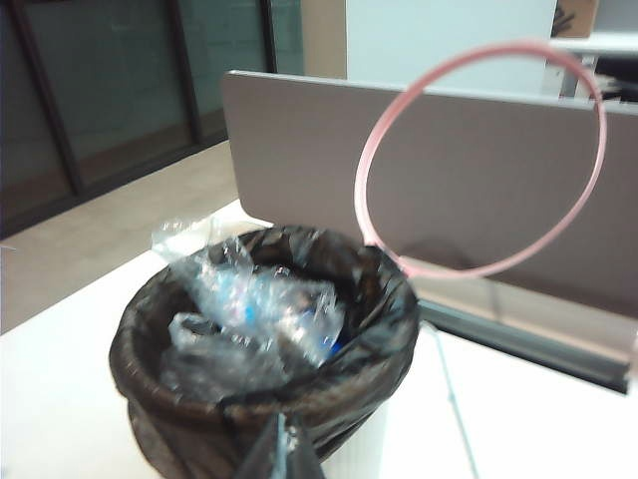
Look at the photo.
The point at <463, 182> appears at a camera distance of 71.1cm.
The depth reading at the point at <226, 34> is 367.1cm.
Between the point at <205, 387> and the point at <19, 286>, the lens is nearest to the point at <205, 387>.
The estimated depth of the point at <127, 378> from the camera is 33.1cm.
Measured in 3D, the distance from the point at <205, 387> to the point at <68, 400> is 39.8cm.
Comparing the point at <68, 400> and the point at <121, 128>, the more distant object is the point at <121, 128>.
